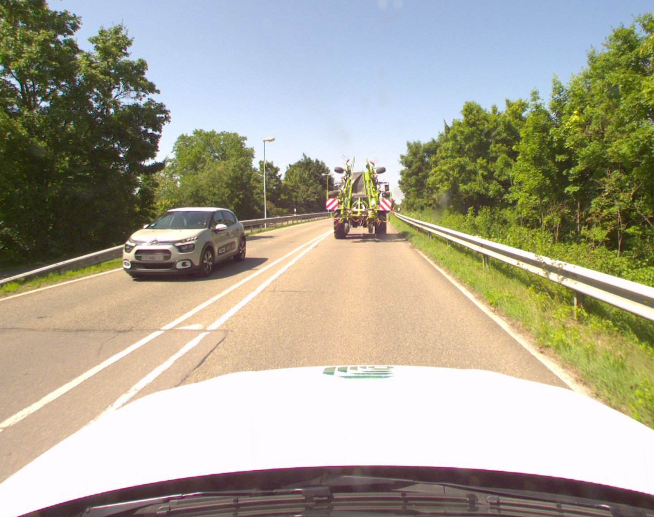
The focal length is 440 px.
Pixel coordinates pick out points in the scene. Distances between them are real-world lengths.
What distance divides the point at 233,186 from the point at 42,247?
22.7m

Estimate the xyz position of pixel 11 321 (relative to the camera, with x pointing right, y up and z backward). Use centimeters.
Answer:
(-413, -78, -619)

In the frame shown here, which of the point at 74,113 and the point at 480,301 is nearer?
the point at 480,301

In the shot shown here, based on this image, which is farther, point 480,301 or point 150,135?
point 150,135

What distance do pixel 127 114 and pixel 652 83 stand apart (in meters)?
17.9

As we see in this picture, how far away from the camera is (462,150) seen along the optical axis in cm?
2714

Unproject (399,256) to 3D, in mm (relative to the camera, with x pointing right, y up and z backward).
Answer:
(2079, 86, -12223)

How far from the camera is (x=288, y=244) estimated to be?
16585mm

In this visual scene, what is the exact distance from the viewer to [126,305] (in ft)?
23.1

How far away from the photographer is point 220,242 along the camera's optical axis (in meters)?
10.6

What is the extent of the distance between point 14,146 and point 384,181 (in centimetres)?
1450

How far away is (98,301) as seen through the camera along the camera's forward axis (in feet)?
24.0

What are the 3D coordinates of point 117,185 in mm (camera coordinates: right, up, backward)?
(-9883, 3512, -21152)

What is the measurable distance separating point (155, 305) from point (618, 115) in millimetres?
12840

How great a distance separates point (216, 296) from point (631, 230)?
15138mm

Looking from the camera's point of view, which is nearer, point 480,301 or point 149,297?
point 480,301

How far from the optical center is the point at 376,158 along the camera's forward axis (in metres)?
16.8

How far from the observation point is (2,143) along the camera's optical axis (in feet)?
46.6

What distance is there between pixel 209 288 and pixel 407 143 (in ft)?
119

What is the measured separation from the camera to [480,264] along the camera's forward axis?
9365 millimetres

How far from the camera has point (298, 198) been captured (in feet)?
233

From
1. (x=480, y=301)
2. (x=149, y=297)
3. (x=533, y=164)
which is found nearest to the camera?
(x=480, y=301)

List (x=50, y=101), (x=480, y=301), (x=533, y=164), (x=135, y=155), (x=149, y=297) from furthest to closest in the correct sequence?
(x=135, y=155), (x=533, y=164), (x=50, y=101), (x=149, y=297), (x=480, y=301)
